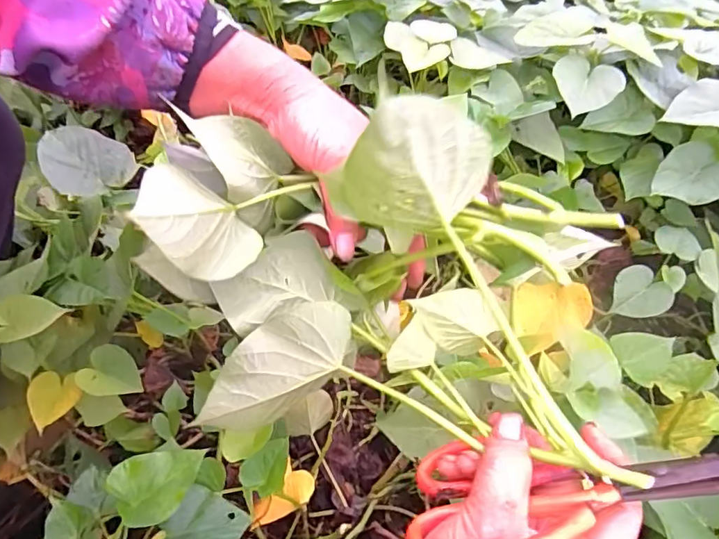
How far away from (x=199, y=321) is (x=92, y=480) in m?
0.179

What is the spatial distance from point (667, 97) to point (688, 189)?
0.107m

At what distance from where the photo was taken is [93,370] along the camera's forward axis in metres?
0.466

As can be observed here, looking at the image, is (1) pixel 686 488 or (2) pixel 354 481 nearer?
(1) pixel 686 488

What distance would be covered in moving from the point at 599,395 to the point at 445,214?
0.198m

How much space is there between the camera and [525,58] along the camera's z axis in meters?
0.651

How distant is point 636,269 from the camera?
0.581 meters

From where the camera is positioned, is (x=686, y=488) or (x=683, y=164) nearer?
(x=686, y=488)

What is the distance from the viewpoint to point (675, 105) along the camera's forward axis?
56.5cm

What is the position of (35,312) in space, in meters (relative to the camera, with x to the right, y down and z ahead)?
(-0.261, 0.035, 0.413)

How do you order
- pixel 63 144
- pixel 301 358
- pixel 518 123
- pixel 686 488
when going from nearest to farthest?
1. pixel 686 488
2. pixel 301 358
3. pixel 63 144
4. pixel 518 123

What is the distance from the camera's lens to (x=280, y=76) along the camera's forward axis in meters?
0.319

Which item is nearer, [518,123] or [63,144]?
[63,144]

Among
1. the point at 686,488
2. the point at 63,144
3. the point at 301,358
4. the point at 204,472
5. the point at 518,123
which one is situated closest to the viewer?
the point at 686,488

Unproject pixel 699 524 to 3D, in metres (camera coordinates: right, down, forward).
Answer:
(0.273, 0.205, 0.425)

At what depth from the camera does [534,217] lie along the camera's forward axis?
29.2 centimetres

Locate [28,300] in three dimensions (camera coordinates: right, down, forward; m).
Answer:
(-0.268, 0.025, 0.415)

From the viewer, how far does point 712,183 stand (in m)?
0.562

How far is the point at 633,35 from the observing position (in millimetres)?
607

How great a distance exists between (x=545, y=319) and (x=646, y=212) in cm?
21.8

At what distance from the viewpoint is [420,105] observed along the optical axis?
222 mm

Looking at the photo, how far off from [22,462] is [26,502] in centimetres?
11.1

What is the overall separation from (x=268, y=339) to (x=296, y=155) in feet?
0.374
